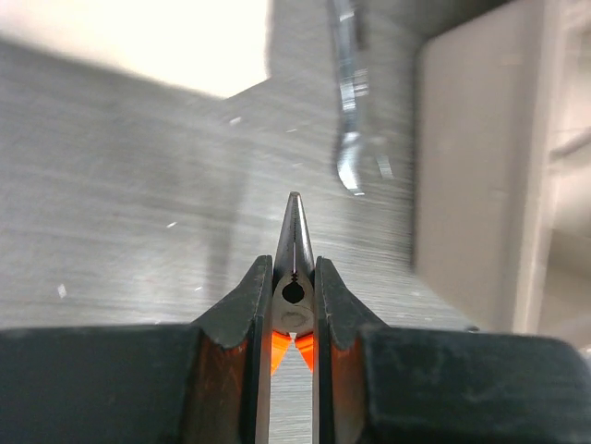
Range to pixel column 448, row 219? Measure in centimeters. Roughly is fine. It's about 25 centimeters away.
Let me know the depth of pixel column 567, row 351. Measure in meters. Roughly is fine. Roughly 0.03 meters from the viewpoint.
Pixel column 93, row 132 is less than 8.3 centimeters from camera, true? no
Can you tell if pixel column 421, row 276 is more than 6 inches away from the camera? yes
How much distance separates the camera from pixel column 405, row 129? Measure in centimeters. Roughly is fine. 27 centimeters or so.
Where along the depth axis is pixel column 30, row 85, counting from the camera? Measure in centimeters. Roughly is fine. I'd estimate 17 centimeters.
